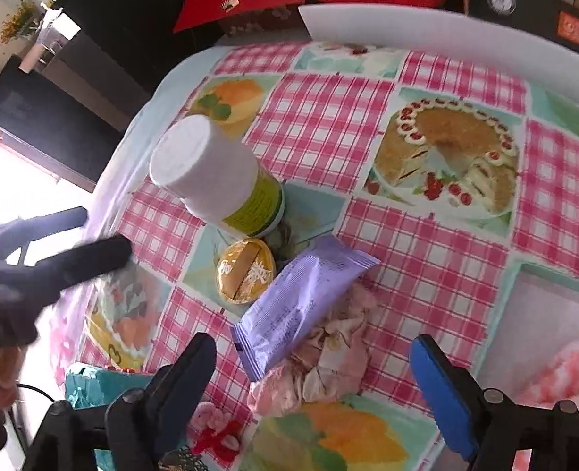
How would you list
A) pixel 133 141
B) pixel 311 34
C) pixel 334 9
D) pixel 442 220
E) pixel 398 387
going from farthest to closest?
pixel 133 141 → pixel 311 34 → pixel 334 9 → pixel 442 220 → pixel 398 387

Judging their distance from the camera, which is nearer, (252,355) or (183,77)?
(252,355)

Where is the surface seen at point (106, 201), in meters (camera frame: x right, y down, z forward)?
(-0.251, -0.050, 0.339)

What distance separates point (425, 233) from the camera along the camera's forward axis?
184 mm

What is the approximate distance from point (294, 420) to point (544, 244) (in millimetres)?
218

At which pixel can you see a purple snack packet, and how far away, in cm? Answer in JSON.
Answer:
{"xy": [301, 302], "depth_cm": 16.6}

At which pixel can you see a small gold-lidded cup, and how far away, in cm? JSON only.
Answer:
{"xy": [247, 271], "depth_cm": 20.9}

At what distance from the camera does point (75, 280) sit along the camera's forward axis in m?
0.100

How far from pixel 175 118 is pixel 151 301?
229mm

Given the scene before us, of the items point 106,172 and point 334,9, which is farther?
point 106,172

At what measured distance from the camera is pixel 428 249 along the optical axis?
0.180 metres

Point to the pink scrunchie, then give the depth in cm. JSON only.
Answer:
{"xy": [322, 365], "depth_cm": 16.0}

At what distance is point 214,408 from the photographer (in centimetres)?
18.2

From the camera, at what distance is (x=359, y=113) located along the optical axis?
235mm

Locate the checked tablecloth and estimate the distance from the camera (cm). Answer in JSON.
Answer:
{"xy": [320, 113], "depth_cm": 25.1}

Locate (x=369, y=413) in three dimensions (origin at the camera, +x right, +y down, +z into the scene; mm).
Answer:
(50, 114, 157)

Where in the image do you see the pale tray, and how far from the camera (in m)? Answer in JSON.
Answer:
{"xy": [556, 321], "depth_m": 0.122}

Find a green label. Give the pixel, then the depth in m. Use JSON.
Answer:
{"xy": [256, 207], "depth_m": 0.195}

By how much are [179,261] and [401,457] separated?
244 millimetres

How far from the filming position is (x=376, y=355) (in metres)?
0.169

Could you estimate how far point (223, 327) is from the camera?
218 millimetres

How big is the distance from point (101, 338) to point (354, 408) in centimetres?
28.7

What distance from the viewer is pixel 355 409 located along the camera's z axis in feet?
0.528
